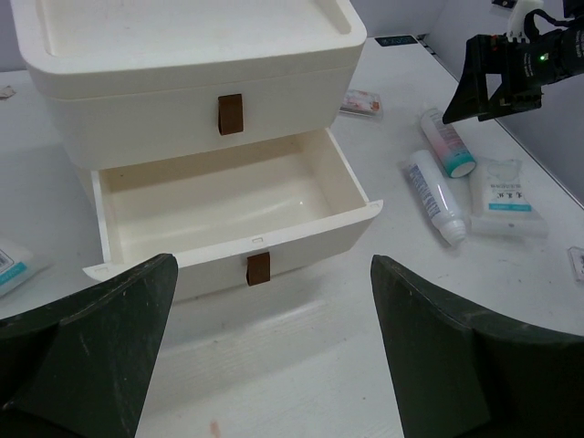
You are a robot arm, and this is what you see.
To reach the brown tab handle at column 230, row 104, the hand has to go left.
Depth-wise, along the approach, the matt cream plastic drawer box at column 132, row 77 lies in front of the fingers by 15.4 cm.
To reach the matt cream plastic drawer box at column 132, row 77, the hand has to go left.
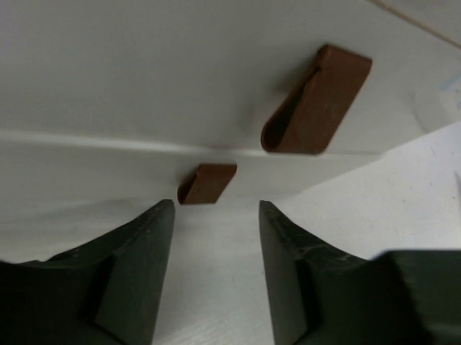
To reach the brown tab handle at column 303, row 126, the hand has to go right.
